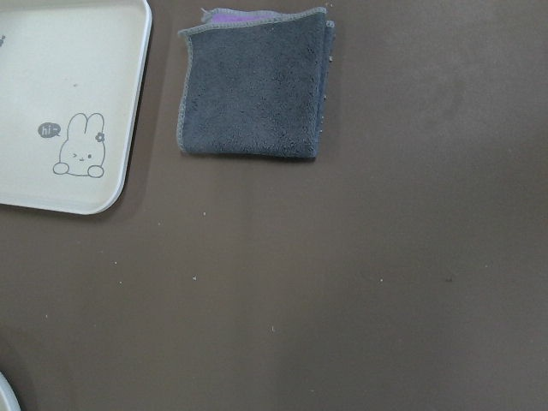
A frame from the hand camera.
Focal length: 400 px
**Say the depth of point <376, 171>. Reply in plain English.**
Close to 30.8 cm.

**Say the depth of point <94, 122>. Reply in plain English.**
Close to 38.5 cm.

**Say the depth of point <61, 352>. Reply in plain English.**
Close to 36.1 cm.

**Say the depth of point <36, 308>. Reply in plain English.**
Close to 37.5 cm.

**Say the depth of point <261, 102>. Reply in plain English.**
Close to 33.1 cm.

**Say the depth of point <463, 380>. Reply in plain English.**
Close to 27.1 cm.

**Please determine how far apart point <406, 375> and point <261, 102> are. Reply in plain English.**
Looks like 23.8 cm.

